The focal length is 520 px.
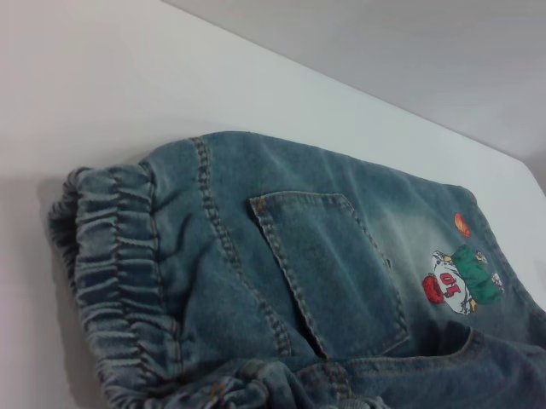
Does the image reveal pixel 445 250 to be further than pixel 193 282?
Yes

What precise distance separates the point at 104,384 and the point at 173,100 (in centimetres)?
19.4

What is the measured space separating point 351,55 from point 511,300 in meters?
0.290

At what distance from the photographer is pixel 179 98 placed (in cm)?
34.5

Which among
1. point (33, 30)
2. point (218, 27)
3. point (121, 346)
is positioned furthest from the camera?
point (218, 27)

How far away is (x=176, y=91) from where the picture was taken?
346mm

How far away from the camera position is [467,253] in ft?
1.681

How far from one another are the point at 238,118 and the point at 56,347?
216 millimetres

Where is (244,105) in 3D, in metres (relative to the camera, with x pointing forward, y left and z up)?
(0.392, 0.017, 0.078)

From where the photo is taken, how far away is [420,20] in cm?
48.0

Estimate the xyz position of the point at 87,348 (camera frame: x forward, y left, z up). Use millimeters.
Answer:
(221, 76, -59)

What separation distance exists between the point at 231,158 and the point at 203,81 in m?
0.087

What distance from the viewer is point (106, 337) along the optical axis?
0.210 metres

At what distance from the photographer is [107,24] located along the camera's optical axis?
0.336 metres

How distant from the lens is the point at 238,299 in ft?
0.845

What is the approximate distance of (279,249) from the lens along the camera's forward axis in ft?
1.040

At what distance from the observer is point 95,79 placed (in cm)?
30.3

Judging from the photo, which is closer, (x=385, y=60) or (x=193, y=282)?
(x=193, y=282)

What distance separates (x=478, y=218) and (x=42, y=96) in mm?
468

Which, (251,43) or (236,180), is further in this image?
(251,43)

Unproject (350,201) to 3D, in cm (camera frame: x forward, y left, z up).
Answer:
(40.8, -6.5, 0.5)

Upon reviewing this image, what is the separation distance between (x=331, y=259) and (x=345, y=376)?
0.291ft

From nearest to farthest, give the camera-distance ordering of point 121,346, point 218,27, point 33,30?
1. point 121,346
2. point 33,30
3. point 218,27
